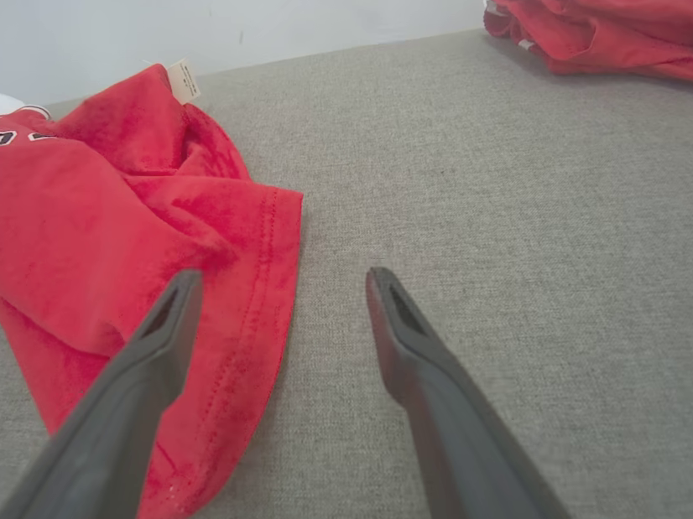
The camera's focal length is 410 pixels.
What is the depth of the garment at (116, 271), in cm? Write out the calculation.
Actual size ≈ 13.2 cm
Endpoints: (8, 336), (262, 185)
Size in pixels = √((262 - 8)² + (336 - 185)²) = 295 px
Depth = focal length · actual size / size in pixels = 410 · 13.2 / 295 = 18.3 cm
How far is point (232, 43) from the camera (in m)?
0.565
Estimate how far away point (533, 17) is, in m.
0.269
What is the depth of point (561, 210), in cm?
18.1
